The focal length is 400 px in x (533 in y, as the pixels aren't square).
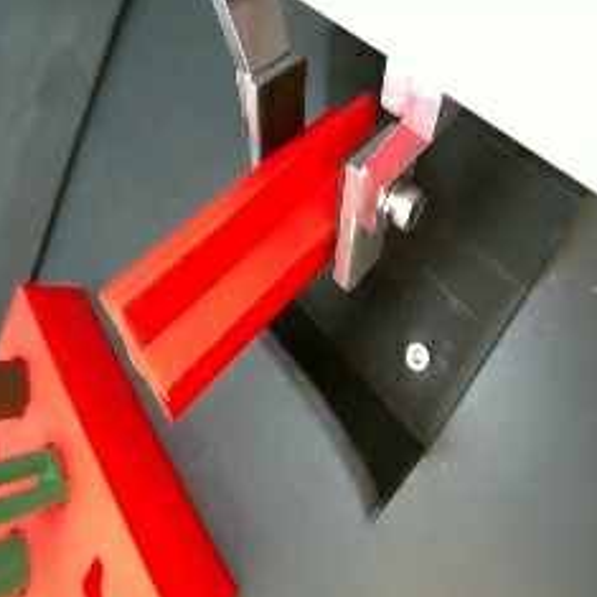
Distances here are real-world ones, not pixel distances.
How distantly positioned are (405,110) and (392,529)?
0.157m

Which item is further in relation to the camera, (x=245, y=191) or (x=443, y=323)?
(x=443, y=323)

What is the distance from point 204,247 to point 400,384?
12.0 cm

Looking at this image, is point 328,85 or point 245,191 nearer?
point 245,191

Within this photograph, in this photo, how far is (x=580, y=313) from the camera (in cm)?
16.7

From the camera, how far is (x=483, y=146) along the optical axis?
15.5 cm

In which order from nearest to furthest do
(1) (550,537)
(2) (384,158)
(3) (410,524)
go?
(2) (384,158)
(1) (550,537)
(3) (410,524)

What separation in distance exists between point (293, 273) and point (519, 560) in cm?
14.3

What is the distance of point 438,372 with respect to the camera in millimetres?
187

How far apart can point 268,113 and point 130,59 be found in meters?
0.236

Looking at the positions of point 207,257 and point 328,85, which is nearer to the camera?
point 207,257

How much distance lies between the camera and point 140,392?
295 mm

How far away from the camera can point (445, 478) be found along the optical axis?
19.0 centimetres

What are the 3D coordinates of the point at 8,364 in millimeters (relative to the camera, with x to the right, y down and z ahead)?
(-208, 36, 277)

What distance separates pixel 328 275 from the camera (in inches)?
8.46

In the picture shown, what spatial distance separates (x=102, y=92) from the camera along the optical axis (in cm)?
33.0

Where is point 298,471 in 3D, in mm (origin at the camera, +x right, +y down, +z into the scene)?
(0, 75, 228)

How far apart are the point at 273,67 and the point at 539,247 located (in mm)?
114

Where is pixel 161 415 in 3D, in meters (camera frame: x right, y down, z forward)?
(-0.099, 0.063, 0.284)

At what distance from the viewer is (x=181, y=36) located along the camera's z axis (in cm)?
28.6

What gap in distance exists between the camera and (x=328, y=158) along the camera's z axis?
0.466ft

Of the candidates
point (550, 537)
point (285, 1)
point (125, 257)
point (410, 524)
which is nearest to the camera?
point (550, 537)
